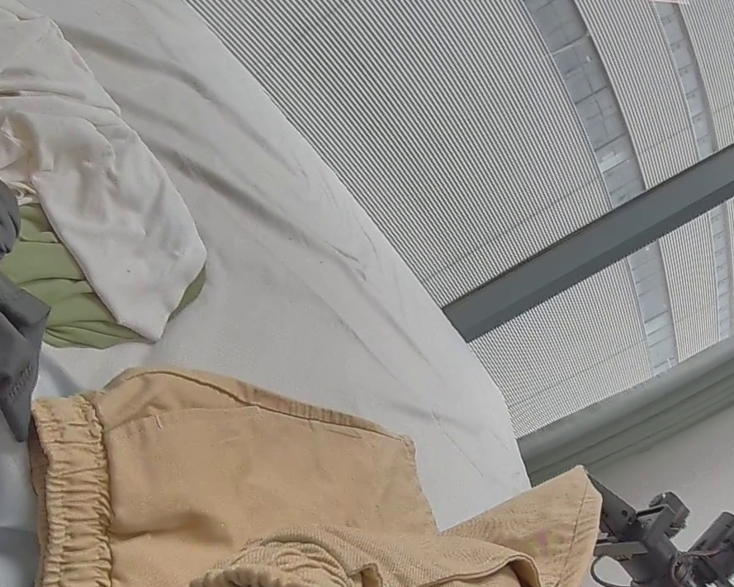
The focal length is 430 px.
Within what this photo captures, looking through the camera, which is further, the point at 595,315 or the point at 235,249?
the point at 595,315

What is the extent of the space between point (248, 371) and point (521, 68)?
1.202 m

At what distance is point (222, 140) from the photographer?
565mm

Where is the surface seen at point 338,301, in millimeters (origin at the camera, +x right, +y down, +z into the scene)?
(-39, 11, 601)

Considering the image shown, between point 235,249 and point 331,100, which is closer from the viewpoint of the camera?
point 235,249

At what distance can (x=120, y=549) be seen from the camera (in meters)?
0.138

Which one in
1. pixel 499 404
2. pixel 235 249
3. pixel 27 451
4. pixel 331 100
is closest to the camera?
pixel 27 451

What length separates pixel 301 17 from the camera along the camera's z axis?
1.032 m

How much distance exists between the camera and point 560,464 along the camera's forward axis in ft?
5.953

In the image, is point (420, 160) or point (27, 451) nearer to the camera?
point (27, 451)

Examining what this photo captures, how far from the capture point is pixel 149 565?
5.63 inches

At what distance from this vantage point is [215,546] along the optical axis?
0.180 metres

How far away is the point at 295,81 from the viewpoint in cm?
111.4

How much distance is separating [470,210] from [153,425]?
1.322 meters

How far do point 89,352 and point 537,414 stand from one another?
1892mm

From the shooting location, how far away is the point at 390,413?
0.548m

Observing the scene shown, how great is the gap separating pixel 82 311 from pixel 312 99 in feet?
3.498

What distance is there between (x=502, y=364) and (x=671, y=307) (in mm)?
744

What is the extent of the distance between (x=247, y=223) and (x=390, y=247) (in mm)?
755

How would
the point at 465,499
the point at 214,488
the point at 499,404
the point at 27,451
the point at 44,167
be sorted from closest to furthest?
the point at 27,451
the point at 214,488
the point at 44,167
the point at 465,499
the point at 499,404

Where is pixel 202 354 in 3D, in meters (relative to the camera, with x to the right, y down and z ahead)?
(-0.124, 0.043, 0.309)

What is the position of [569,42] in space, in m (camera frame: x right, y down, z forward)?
(0.573, -0.733, 1.127)

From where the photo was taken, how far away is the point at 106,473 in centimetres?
15.1
